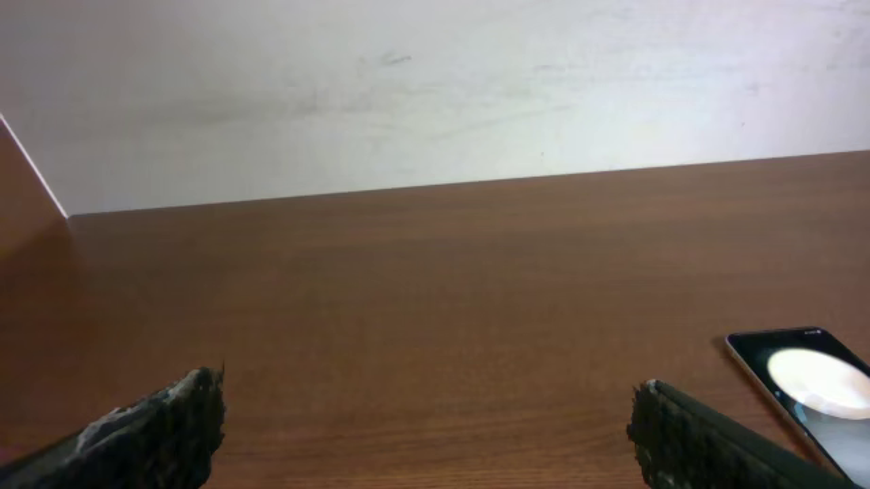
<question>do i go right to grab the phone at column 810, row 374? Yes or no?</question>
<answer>Yes.</answer>
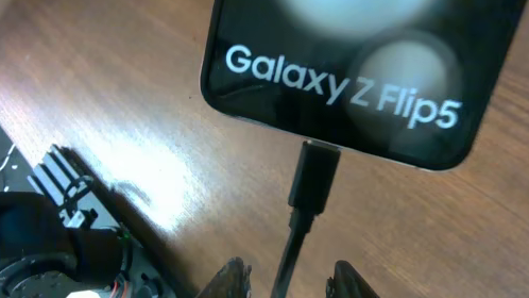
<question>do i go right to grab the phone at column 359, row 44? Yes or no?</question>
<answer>Yes.</answer>
